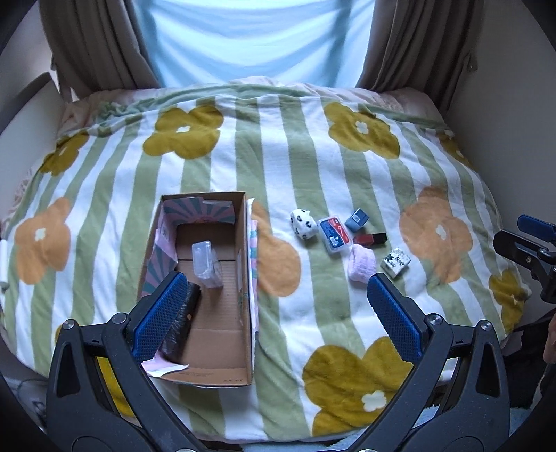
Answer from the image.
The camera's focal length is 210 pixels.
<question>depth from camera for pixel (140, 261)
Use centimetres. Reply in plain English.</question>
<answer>In camera coordinates, pixel (140, 261) has a depth of 36.4 cm.</answer>
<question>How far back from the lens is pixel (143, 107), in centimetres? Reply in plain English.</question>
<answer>The z-distance from the camera to pixel (143, 107) is 62.4 cm.</answer>
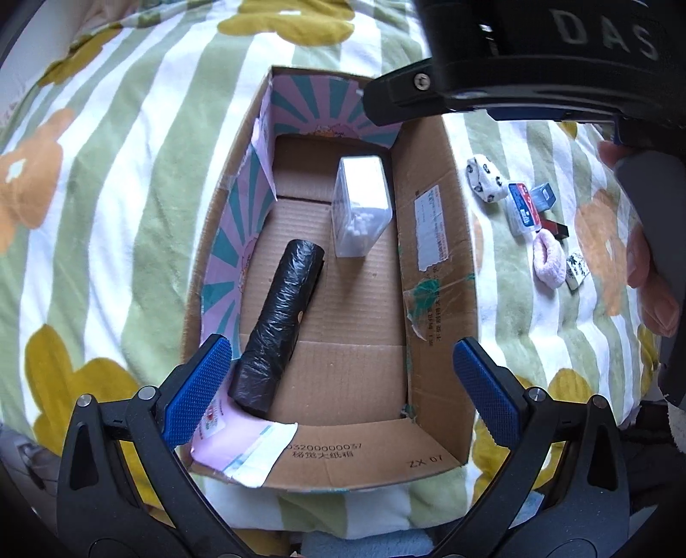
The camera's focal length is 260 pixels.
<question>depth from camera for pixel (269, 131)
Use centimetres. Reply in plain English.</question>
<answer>In camera coordinates, pixel (269, 131) has a depth of 22.0 cm.</answer>
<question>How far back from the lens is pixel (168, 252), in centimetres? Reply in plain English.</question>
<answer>The z-distance from the camera to pixel (168, 252) is 20.9 cm.</answer>
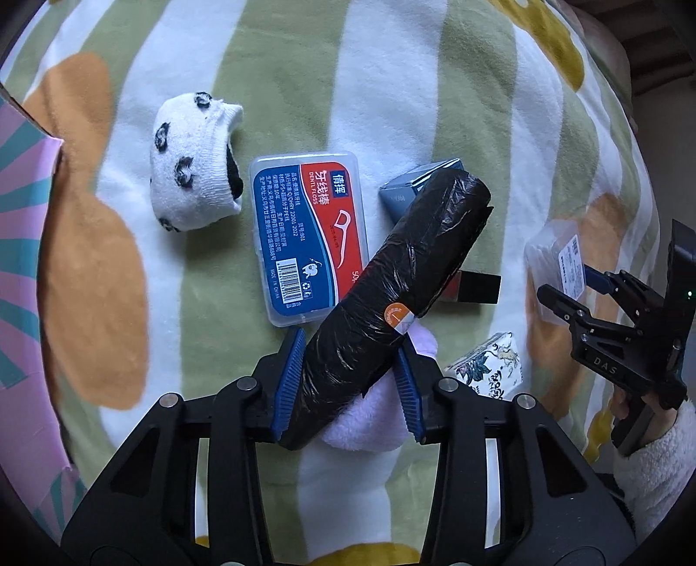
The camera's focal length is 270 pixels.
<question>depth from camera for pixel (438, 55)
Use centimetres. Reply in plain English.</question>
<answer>In camera coordinates, pixel (438, 55) has a depth of 13.4 cm.</answer>
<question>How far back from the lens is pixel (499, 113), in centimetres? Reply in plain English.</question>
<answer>The z-distance from the camera to pixel (499, 113) is 15.2 cm.</answer>
